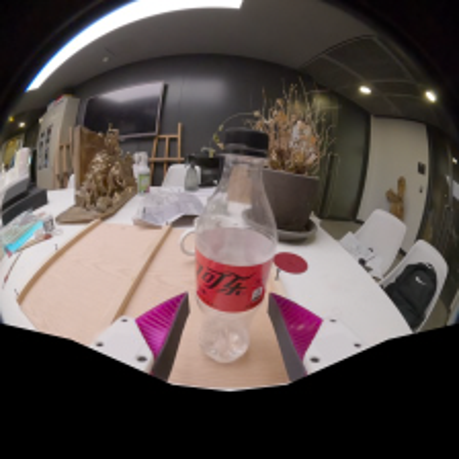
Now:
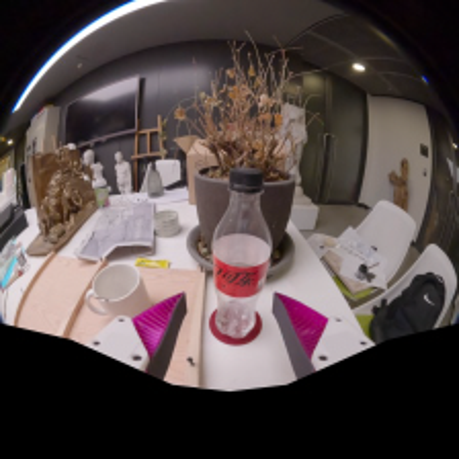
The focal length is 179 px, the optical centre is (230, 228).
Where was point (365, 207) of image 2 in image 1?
[363, 224]
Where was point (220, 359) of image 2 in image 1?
[288, 280]
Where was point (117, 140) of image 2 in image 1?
[136, 141]
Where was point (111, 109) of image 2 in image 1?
[133, 110]
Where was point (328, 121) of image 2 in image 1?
[333, 141]
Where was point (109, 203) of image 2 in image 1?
[149, 191]
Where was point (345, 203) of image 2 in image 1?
[343, 220]
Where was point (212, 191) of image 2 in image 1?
[274, 177]
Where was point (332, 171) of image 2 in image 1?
[334, 188]
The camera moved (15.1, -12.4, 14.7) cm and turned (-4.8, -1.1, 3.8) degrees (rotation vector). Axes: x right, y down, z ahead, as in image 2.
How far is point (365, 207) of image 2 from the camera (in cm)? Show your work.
Same point in image 1: (363, 224)
Lens distortion: too large to triangulate
Depth by eye ≈ 295.9 cm
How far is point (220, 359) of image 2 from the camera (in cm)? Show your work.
Same point in image 1: (288, 280)
Lens distortion: too large to triangulate
Depth by eye ≈ 21.4 cm
